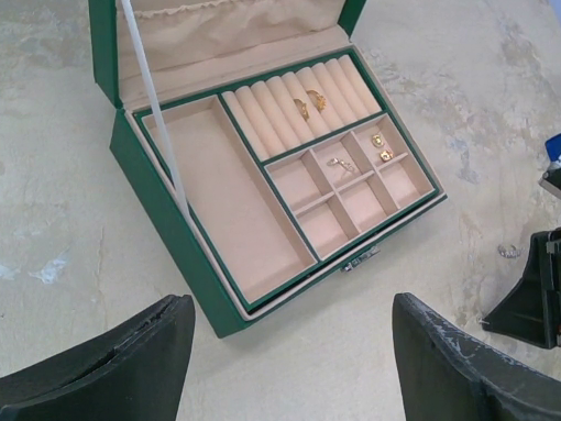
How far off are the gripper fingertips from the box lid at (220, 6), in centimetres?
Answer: 25.3
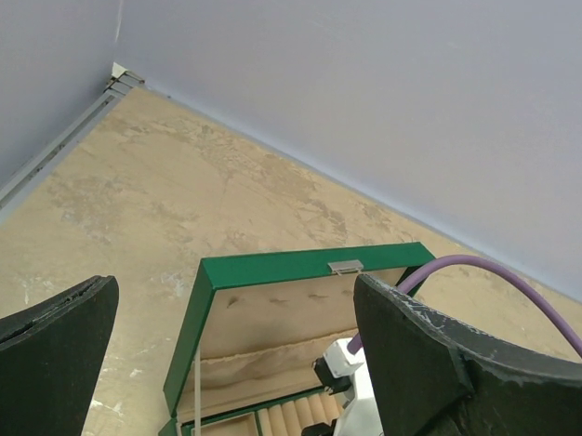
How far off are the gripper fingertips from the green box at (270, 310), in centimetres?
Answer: 18.7
